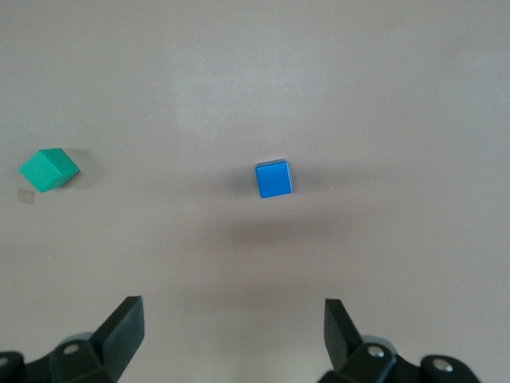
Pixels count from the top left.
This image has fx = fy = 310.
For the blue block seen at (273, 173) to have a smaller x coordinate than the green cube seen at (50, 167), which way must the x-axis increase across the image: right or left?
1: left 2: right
1
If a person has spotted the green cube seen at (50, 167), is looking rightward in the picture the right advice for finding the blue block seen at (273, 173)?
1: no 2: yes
2
